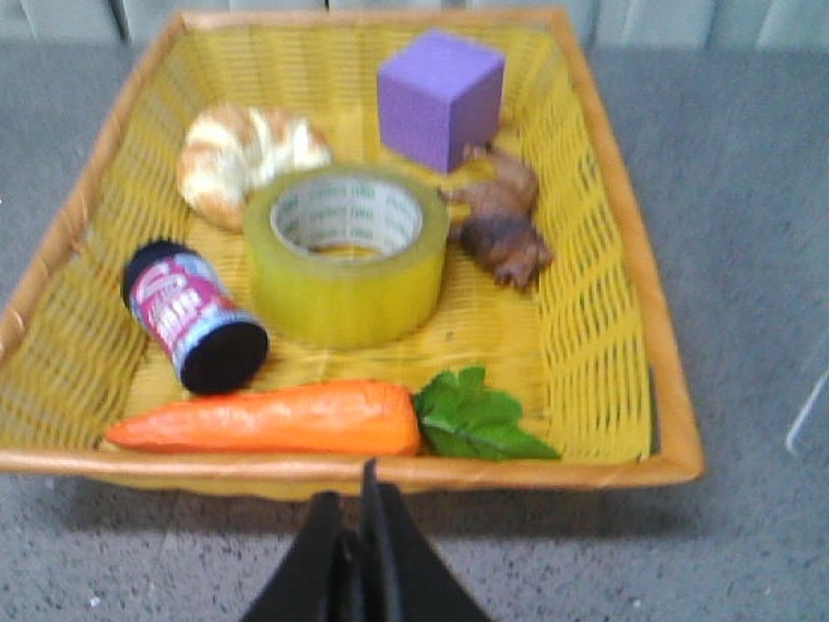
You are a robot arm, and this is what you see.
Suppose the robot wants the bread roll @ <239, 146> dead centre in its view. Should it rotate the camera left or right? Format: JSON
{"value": "left"}
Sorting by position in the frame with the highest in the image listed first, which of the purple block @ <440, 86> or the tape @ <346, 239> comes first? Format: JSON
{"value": "the purple block"}
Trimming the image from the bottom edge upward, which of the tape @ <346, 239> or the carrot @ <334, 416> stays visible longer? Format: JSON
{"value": "the tape"}
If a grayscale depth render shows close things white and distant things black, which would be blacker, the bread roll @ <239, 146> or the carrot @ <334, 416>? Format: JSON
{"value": "the bread roll"}
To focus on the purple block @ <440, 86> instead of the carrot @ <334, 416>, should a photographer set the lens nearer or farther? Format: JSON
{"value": "farther"}
